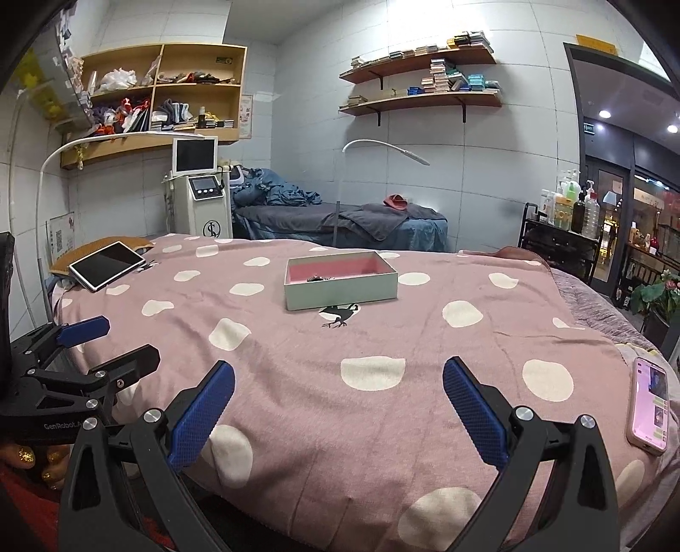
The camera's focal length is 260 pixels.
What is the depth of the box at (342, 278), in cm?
44.4
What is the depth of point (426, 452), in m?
0.17
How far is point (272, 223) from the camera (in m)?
1.70
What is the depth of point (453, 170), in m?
1.41
